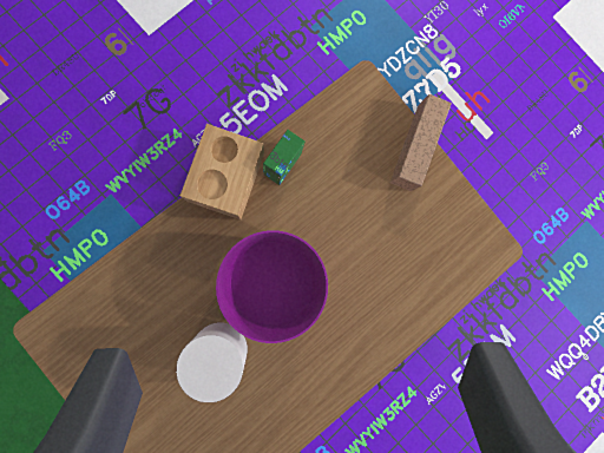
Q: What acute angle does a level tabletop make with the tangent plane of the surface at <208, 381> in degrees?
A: 0 deg
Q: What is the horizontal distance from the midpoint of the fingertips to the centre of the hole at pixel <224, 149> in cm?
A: 15.1 cm
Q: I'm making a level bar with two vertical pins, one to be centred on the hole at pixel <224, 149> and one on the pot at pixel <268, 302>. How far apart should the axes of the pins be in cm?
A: 14.6 cm
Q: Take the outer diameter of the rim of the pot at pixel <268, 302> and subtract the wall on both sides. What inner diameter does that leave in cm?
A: 10.2 cm
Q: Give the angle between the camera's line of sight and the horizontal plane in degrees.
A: 83 deg
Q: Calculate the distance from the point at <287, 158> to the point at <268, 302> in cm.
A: 15.4 cm
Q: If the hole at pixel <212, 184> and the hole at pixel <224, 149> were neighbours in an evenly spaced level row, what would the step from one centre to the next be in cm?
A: 3.8 cm
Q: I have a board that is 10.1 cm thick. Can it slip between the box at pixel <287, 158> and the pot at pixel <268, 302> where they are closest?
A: No
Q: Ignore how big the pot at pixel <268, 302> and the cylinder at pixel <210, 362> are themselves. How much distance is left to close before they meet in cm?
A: 0.8 cm
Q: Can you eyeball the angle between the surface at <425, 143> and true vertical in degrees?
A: 90 deg
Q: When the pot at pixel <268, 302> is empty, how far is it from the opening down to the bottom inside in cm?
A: 5.7 cm
